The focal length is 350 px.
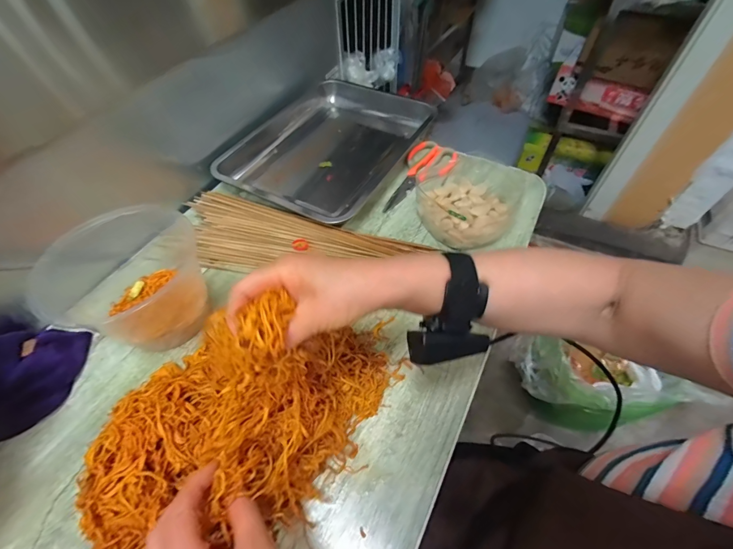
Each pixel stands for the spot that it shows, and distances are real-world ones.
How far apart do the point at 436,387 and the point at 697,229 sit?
137.1 cm

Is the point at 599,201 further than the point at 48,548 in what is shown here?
Yes

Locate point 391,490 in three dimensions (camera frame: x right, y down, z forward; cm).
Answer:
(2.6, 22.2, 35.4)

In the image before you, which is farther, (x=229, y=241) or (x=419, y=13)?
(x=419, y=13)

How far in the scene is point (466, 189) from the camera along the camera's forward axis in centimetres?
58.7

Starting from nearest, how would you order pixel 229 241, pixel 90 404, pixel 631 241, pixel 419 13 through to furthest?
pixel 90 404
pixel 229 241
pixel 631 241
pixel 419 13

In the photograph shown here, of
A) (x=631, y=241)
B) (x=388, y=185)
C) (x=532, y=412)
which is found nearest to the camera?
(x=388, y=185)

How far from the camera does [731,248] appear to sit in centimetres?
121.0

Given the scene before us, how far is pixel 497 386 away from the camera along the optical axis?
0.918 meters

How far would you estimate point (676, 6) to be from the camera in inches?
41.47

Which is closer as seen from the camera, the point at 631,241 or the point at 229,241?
the point at 229,241

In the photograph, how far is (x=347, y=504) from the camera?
34.8cm

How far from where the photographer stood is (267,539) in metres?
0.242

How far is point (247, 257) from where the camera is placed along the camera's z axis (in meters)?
0.537

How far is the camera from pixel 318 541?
0.333 metres

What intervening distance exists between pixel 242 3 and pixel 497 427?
5.316 ft

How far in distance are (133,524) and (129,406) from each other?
4.13 inches

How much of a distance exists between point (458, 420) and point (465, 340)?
13.5cm

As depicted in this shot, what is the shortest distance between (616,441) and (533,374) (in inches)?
12.59

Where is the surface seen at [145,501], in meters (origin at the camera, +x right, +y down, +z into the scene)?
(-0.204, 0.210, 0.318)

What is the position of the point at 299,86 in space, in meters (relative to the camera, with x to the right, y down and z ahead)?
(-0.159, -0.445, 0.815)

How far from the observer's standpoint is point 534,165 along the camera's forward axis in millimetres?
1676
